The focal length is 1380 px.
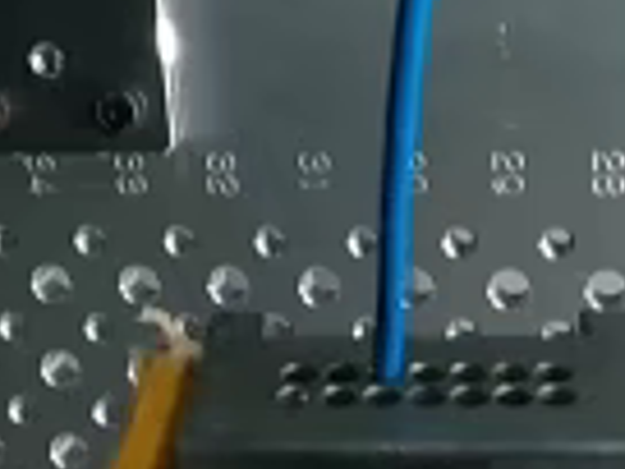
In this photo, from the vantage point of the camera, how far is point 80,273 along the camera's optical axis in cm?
30.3

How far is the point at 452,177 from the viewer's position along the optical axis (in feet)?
0.916

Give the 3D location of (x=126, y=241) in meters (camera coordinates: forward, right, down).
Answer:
(0.299, -0.040, 0.001)

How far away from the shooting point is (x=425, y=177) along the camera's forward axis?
11.04 inches

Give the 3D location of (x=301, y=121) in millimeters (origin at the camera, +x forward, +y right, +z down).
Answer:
(283, -2, -23)

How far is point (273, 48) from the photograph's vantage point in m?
0.280

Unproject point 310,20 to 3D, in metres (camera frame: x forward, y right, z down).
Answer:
(0.276, 0.000, -0.043)

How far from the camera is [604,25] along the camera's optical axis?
26.3cm

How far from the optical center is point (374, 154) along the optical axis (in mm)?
281

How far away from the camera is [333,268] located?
29.0cm

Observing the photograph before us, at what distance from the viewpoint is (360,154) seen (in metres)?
0.282

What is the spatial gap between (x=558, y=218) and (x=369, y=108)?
0.145 feet

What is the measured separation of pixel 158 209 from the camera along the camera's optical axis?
0.295 meters
